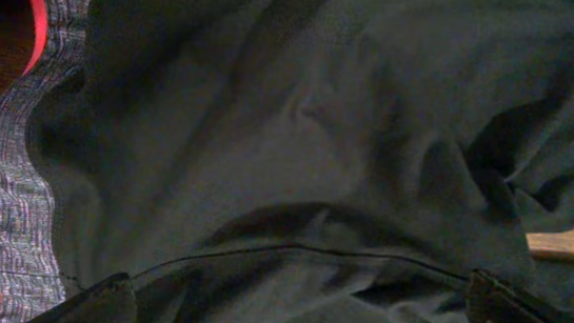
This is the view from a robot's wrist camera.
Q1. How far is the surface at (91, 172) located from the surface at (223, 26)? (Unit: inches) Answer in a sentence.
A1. distance from the surface at (91, 172) to the surface at (223, 26) is roughly 4 inches

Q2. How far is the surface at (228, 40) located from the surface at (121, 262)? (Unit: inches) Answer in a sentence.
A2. distance from the surface at (228, 40) to the surface at (121, 262) is roughly 5 inches

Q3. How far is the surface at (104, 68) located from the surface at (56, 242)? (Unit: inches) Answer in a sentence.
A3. distance from the surface at (104, 68) to the surface at (56, 242) is roughly 4 inches

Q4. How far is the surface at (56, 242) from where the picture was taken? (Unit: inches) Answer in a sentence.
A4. The z-distance from the camera to the surface at (56, 242) is 7 inches.

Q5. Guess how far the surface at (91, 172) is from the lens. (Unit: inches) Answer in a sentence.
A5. Relative to the camera, the surface at (91, 172) sits at a depth of 7 inches.

